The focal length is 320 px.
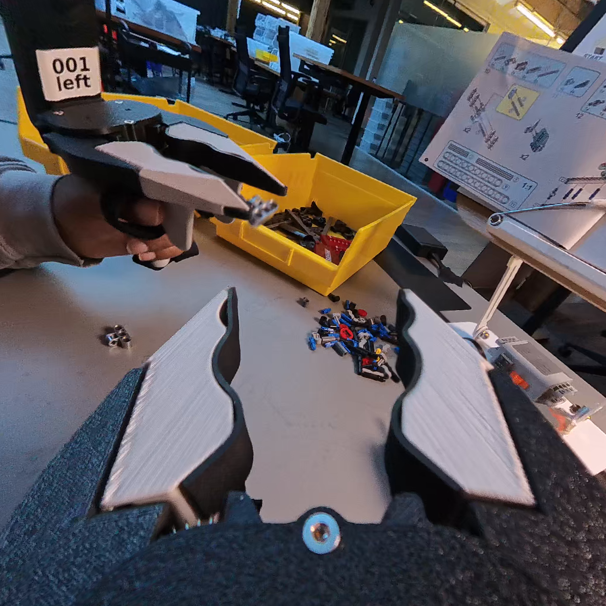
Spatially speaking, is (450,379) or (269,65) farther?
(269,65)

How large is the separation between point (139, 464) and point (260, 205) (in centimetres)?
15.6

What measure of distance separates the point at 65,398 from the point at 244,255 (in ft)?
0.908

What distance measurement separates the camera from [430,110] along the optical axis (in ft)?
15.891

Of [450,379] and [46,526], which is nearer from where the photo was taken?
[46,526]

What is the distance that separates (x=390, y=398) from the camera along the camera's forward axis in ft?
1.005

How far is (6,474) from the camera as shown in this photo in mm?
184

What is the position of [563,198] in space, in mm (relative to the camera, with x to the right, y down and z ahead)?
(224, -88, 271)

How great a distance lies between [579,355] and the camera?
1934 millimetres

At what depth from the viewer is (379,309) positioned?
440 millimetres

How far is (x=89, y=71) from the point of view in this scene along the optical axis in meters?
0.239

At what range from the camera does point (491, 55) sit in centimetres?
32.3

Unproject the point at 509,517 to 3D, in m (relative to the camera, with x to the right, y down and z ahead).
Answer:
(0.037, 0.039, 0.053)

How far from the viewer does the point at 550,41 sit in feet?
14.147

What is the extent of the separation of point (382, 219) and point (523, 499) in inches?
15.69

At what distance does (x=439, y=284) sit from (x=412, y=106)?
5.646 meters

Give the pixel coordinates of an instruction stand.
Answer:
[561,127]

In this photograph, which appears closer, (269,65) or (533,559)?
(533,559)
